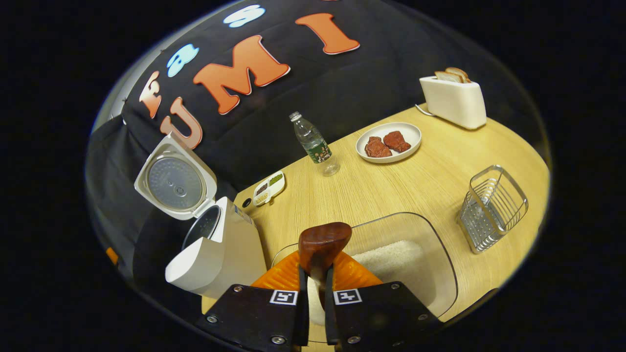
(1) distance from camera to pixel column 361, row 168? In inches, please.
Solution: 16.8 in
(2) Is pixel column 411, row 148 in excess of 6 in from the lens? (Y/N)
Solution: Y
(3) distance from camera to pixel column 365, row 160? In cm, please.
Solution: 44.9 cm
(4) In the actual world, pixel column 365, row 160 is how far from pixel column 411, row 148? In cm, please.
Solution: 15.3 cm
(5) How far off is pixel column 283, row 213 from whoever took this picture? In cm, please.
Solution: 45.1 cm
